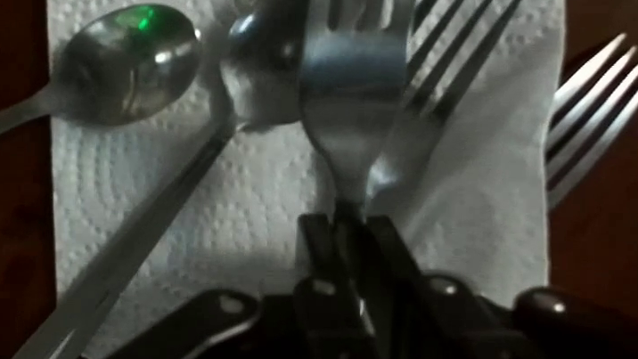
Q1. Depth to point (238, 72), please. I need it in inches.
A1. Roughly 7 in

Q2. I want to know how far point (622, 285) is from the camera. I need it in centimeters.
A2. Roughly 21 cm

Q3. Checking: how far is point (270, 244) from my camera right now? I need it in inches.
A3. Roughly 7 in

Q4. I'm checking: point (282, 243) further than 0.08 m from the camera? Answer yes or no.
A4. Yes

